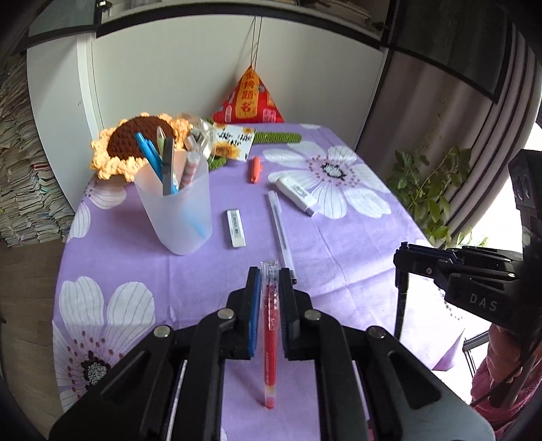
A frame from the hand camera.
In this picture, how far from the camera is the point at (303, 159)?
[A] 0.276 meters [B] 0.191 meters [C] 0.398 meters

C

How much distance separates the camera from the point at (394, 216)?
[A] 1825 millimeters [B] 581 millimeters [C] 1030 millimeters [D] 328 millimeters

D

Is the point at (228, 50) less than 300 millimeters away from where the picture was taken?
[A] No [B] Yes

A

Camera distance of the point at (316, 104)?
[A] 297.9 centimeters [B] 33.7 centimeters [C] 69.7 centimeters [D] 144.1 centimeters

C

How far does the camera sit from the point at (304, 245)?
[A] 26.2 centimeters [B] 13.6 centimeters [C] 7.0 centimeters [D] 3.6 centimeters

A

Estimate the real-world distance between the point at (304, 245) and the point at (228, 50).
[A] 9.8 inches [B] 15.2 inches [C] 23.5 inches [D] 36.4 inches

C

